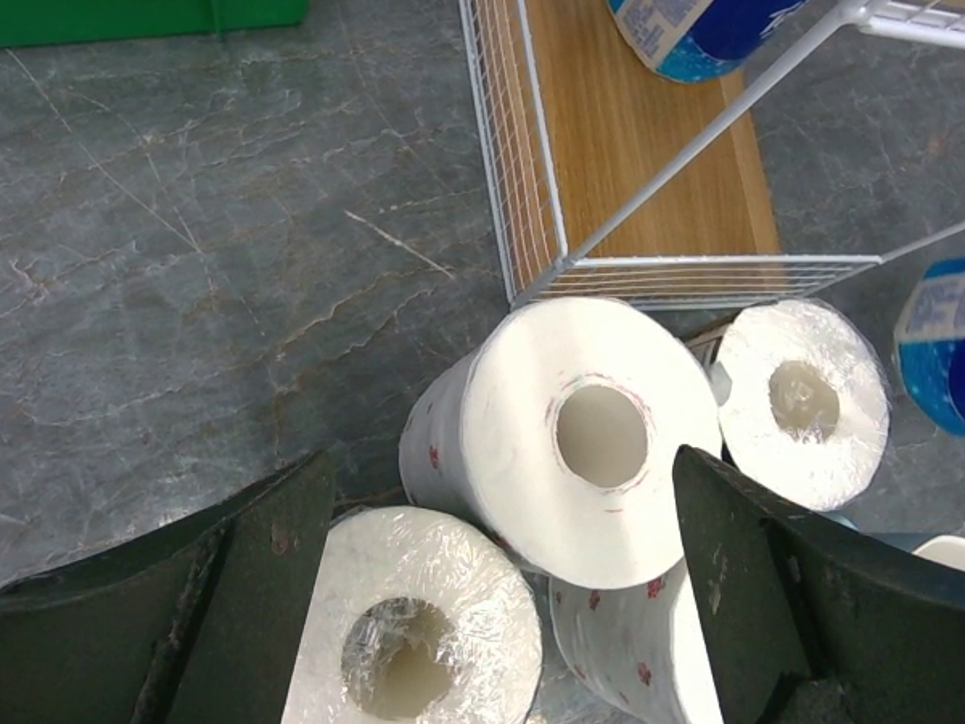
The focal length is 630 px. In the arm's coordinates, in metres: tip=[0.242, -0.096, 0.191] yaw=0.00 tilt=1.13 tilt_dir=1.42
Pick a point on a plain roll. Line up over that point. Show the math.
Plain roll: pixel (597, 435)
Where the gripper would land: (392, 496)
Error right in the image: about 0.060 m
Error up in the image: about 0.019 m
Image right, in the arm's axes = (cos(yaw), sin(yaw)) = (cos(0.00), sin(0.00)) = (1.000, 0.000)
Image up, in the arm's axes = (-sin(yaw), cos(yaw)) = (0.000, 1.000)
Move = error right * image right + error up * image up = 0.060 * (1.000, 0.000) + 0.019 * (0.000, 1.000) = (0.060, 0.019) m
New position = tip + move = (0.242, -0.096) + (0.060, 0.019) = (0.302, -0.077) m
Distance to move = sqrt(0.060^2 + 0.019^2) = 0.063 m
Lined up before the move (within 0.02 m)? 0.063 >= 0.02, so no
